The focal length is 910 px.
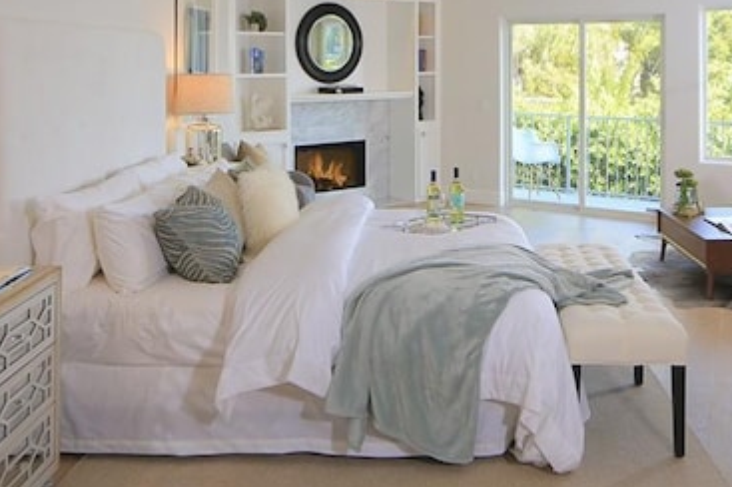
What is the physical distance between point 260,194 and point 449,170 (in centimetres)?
561

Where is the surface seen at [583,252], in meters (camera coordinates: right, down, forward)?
(1.07, 0.05, 4.42)

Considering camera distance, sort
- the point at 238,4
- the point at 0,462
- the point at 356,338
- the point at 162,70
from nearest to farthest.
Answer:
1. the point at 0,462
2. the point at 356,338
3. the point at 162,70
4. the point at 238,4

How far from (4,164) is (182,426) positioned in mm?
1226

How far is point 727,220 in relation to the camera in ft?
19.9

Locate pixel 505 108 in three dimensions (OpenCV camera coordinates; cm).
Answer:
(146, -140, 938)

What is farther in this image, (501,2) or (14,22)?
(501,2)

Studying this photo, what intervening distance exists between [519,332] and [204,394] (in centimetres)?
117

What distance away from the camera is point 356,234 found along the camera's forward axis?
4.02 m

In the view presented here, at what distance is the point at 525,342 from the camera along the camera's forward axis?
3.14m

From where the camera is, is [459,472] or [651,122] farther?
[651,122]

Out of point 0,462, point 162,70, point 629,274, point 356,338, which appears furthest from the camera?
point 162,70

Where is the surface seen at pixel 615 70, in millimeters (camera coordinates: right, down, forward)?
(2470, -1712, 8802)

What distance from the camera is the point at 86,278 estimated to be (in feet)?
11.9

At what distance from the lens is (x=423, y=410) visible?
10.5 feet

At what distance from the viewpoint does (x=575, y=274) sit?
368cm

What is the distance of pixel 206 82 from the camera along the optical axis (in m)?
6.10

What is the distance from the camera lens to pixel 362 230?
175 inches

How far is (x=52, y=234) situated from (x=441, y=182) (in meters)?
6.52

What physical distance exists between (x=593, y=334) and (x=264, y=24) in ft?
18.9

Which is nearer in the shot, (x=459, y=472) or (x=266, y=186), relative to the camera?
(x=459, y=472)

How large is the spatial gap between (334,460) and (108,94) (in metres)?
2.27

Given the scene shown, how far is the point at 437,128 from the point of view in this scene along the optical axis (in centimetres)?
961
